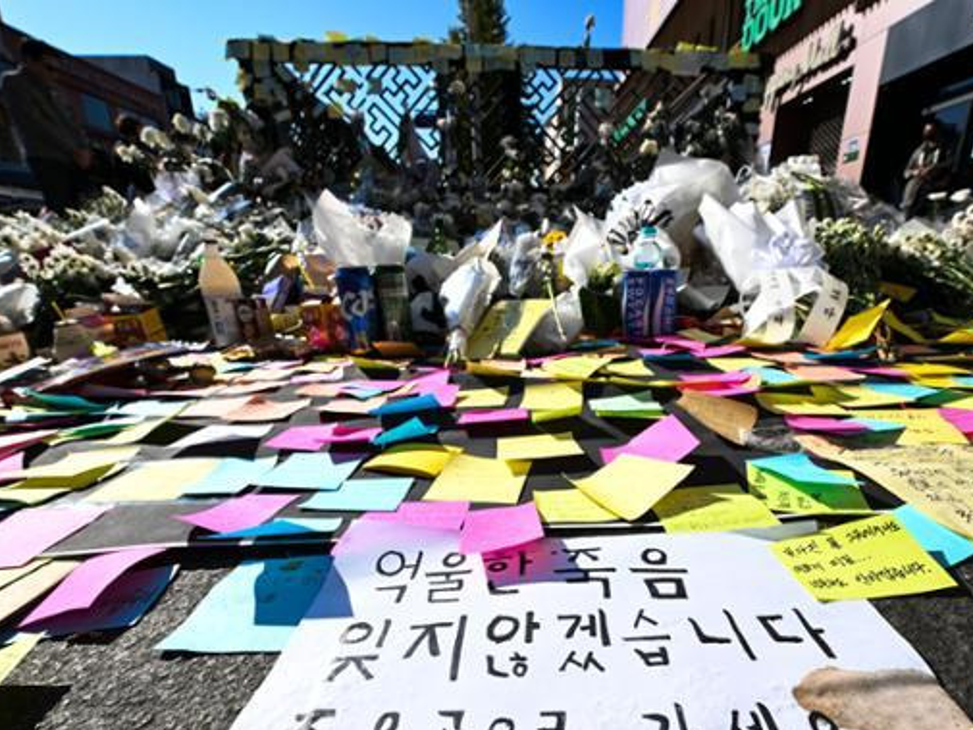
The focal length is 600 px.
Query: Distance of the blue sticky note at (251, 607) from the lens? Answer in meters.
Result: 0.278 m.
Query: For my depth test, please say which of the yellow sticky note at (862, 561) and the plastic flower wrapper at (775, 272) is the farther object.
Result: The plastic flower wrapper.
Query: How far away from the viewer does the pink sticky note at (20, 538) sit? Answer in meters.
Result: 0.328 m.
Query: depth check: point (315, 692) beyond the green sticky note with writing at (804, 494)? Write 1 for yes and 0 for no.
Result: 0
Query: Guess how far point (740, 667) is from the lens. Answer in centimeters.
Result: 24.1 cm.
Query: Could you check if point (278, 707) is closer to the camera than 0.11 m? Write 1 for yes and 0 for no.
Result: 0
